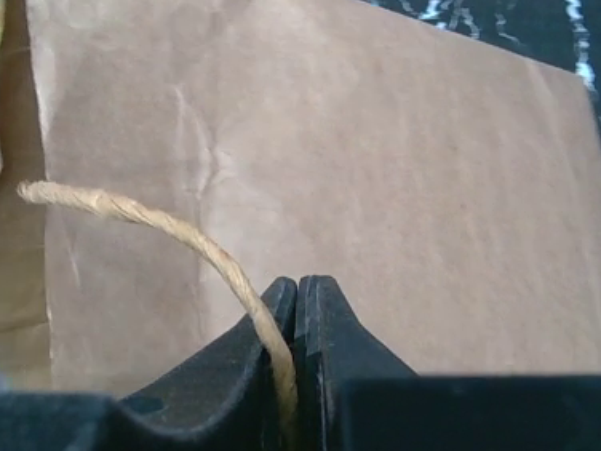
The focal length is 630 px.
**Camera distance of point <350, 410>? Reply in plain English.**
In camera coordinates, point <350, 410> has a depth of 1.3 inches.

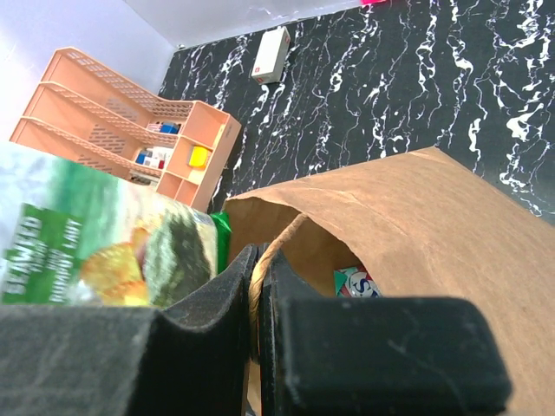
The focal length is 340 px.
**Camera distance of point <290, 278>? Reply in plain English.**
In camera coordinates, point <290, 278> has a depth of 3.9 inches.

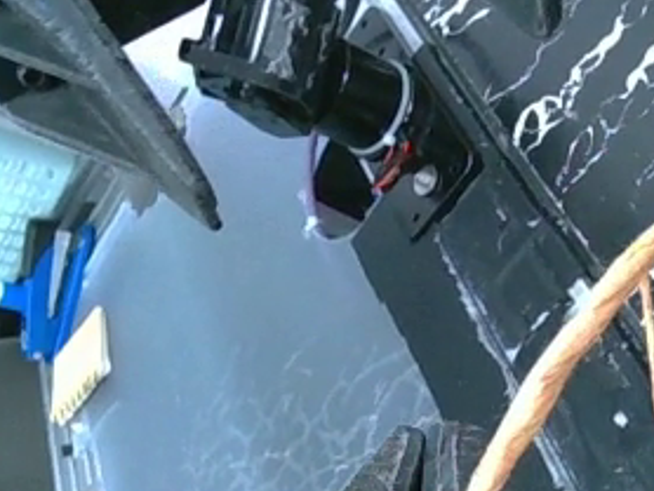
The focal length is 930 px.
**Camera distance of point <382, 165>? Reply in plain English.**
In camera coordinates, point <382, 165> has a depth of 24.3 inches.

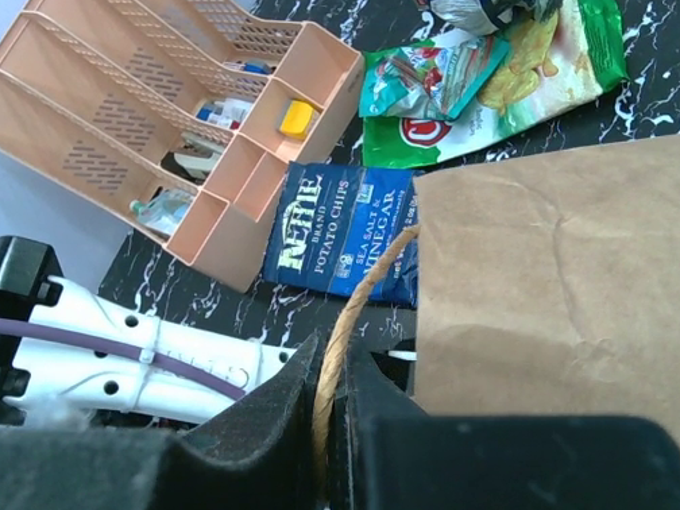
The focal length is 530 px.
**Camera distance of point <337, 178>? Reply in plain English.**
In camera coordinates, point <337, 178> has a depth of 23.5 inches.

